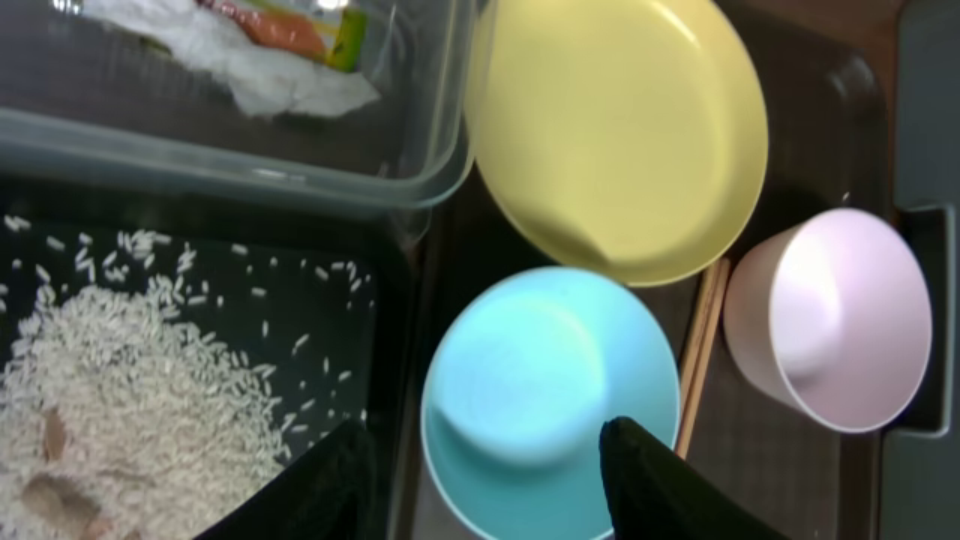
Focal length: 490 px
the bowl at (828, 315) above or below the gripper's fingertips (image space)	above
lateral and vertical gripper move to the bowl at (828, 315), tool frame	8.6 inches to the right and 3.4 inches down
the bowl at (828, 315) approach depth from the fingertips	7.5 inches
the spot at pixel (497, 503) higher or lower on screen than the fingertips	lower
